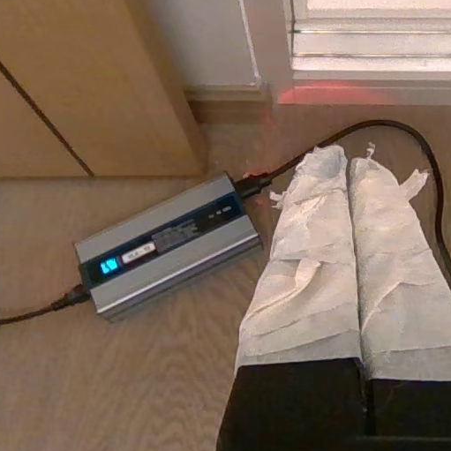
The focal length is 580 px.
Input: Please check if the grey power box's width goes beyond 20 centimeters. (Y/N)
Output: N
